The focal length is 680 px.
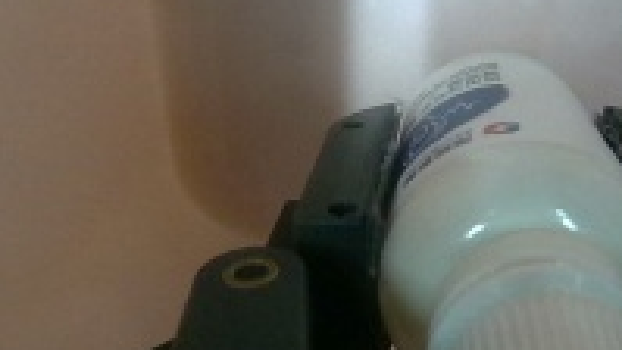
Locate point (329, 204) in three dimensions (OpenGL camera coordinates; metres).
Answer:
(0.003, -0.003, -0.081)

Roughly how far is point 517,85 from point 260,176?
0.07 meters

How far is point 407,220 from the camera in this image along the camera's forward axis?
7.6 cm

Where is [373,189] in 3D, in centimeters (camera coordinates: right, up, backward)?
(0.8, -0.2, -8.4)

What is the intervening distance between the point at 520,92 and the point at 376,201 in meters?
0.02

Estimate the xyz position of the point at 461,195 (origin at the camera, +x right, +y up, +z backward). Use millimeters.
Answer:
(16, -2, -73)

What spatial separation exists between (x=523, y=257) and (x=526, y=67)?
0.04m

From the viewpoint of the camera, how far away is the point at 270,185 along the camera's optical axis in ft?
0.48

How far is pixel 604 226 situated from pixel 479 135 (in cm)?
1.8

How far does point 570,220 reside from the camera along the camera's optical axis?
0.07m

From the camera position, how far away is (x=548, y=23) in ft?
0.39

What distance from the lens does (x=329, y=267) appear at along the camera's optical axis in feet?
0.26

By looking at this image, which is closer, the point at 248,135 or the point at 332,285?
the point at 332,285

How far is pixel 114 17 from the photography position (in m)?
0.13

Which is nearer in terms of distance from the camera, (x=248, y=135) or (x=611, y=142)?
(x=611, y=142)

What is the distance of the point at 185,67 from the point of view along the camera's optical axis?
0.453 ft

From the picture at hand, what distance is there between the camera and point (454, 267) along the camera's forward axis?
0.230 ft

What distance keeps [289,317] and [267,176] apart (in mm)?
81

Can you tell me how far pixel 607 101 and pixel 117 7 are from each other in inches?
3.69

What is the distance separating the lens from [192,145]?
0.15m
